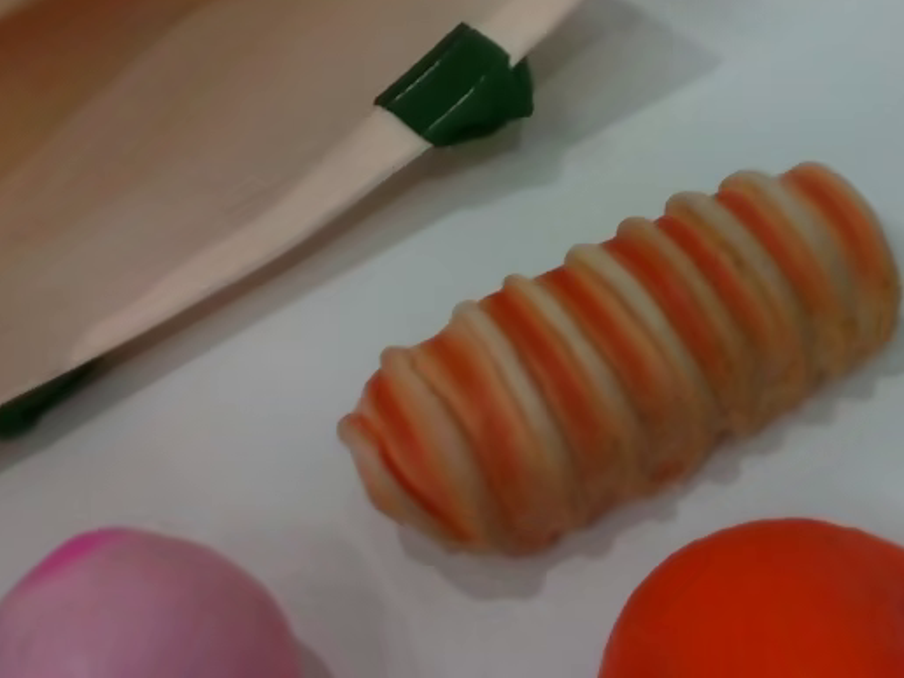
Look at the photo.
In the real world, how wide is the green strap at (x=463, y=91)? Give it in inches. Answer: The green strap at (x=463, y=91) has a width of 1.5 inches.
how far between the green strap at (x=463, y=91) and the bag at (x=240, y=25)
Give it in inches. Answer: The actual distance between the green strap at (x=463, y=91) and the bag at (x=240, y=25) is close to 4.3 inches.
Depth to the bag, please. Give it in inches. Answer: The depth of the bag is 15.4 inches.
